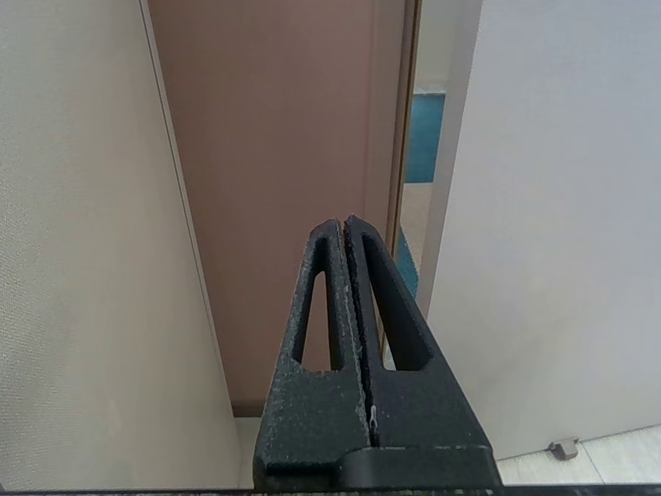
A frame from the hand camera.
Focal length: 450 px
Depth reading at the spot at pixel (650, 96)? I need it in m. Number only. 0.497
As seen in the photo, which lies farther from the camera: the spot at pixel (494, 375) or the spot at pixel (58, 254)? spot at pixel (494, 375)
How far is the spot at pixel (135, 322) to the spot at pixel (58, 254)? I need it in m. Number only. 0.137
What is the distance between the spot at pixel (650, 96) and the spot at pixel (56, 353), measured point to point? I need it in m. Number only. 0.604
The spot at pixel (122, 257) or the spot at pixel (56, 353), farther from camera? spot at pixel (122, 257)
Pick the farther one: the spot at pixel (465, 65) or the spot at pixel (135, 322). spot at pixel (465, 65)
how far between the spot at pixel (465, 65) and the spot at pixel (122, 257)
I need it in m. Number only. 0.383
